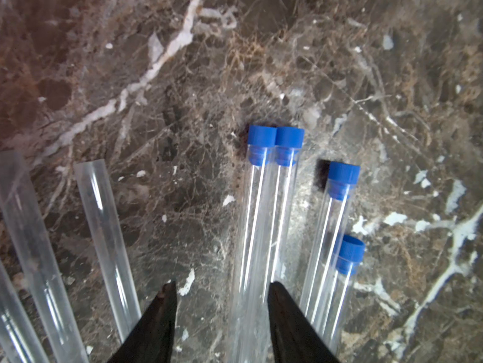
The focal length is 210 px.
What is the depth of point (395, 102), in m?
0.13
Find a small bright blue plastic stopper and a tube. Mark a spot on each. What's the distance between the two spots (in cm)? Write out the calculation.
Small bright blue plastic stopper: pixel (261, 137), depth ≈ 11.3 cm
Tube: pixel (93, 186), depth ≈ 12.5 cm
Difference in the image plane ≈ 10.0 cm
Depth difference = 12.5 − 11.3 = 1.2 cm
Total distance = √(difference in the image plane² + depth difference²) = √(10.0² + 1.2²) = 10.1 cm
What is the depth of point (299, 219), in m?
0.14
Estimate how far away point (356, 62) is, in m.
0.12
